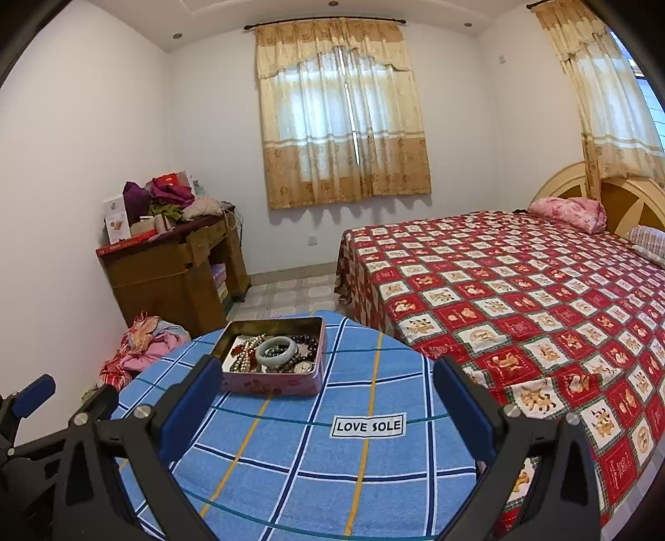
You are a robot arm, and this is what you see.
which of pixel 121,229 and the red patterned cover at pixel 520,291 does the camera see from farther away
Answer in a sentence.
Between pixel 121,229 and the red patterned cover at pixel 520,291, the greater distance from the camera belongs to pixel 121,229.
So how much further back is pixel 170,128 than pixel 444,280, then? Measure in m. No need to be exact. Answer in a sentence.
Subtracting the depth of pixel 444,280 from that of pixel 170,128 gives 1.1 meters.
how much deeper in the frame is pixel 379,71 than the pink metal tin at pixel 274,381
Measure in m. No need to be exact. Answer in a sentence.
Along the optical axis, pixel 379,71 is offset behind the pink metal tin at pixel 274,381 by 1.4 meters.
